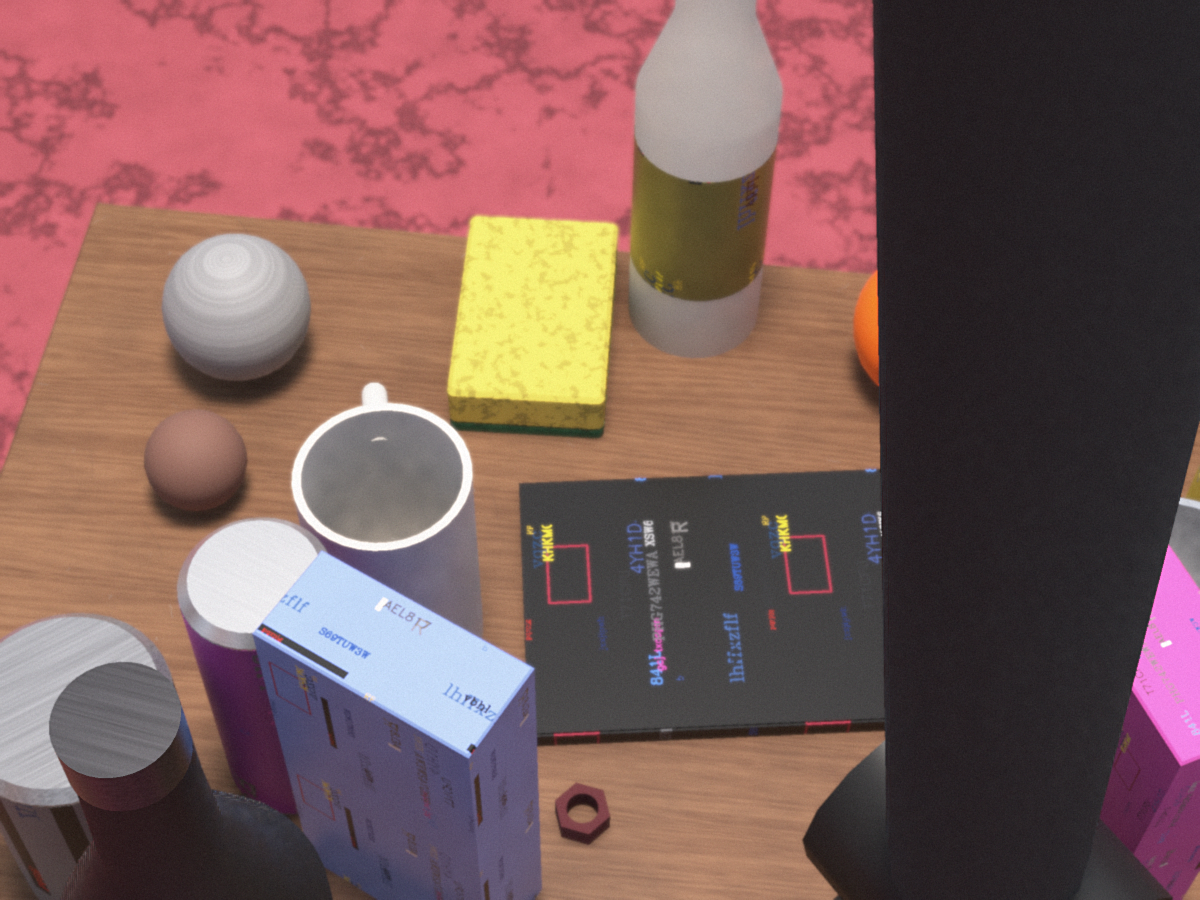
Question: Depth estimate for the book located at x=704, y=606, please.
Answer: 0.815 metres

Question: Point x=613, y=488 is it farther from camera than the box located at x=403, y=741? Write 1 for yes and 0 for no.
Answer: 1

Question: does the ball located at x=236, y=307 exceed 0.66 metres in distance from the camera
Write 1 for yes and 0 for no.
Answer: 1

